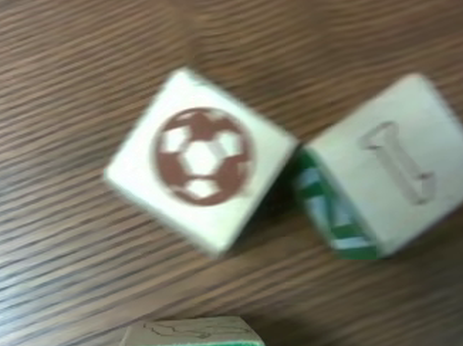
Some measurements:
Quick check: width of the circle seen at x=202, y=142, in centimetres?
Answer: 2.1 cm
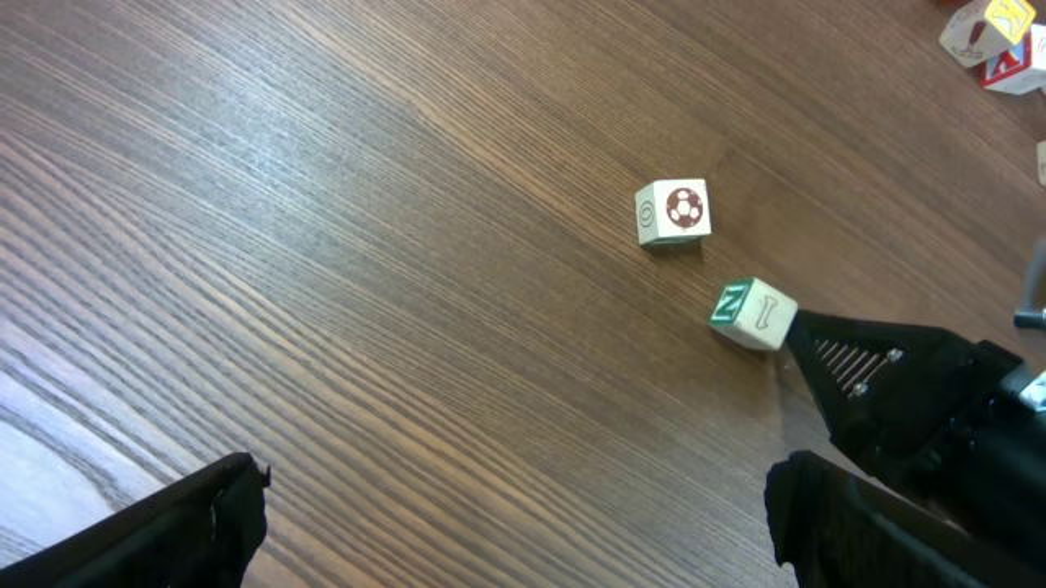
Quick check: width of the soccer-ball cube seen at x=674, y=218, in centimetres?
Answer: 3.6 cm
